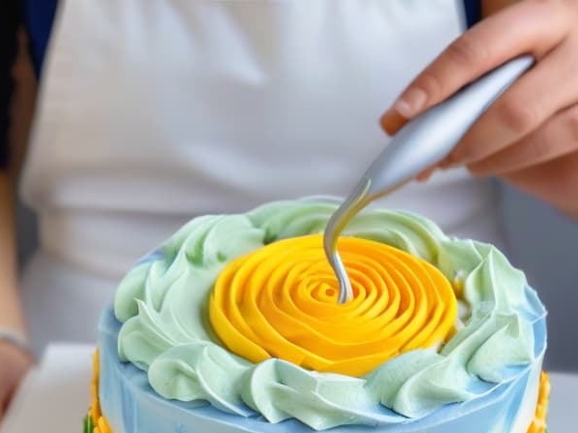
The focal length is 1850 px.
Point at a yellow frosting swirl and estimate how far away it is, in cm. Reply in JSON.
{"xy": [315, 315], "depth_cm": 72.3}
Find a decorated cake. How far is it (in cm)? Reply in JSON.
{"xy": [319, 429], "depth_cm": 68.5}
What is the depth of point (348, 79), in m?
0.932
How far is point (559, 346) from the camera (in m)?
1.262
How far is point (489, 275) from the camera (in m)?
0.753
